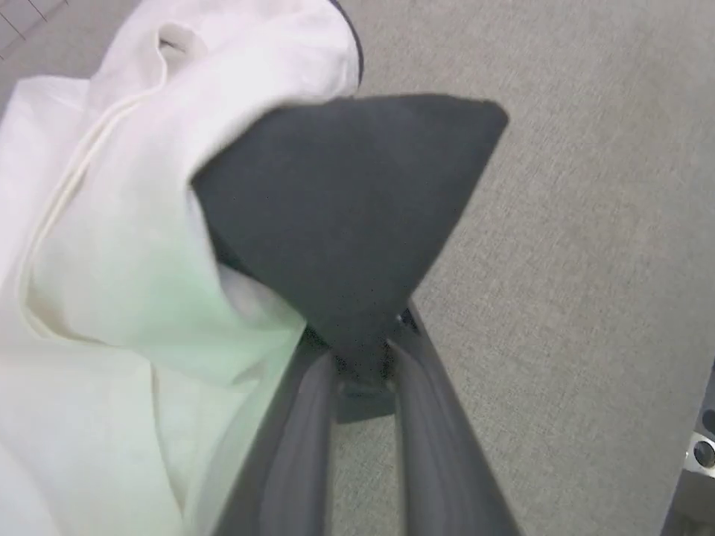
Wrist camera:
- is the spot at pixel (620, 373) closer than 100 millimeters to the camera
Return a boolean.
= False
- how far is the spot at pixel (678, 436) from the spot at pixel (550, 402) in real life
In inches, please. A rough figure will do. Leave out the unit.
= 3
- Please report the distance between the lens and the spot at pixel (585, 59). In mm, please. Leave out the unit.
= 233
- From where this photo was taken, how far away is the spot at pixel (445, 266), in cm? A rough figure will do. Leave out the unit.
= 19
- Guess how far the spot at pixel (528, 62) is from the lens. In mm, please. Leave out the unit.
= 225
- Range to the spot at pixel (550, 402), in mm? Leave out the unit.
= 180
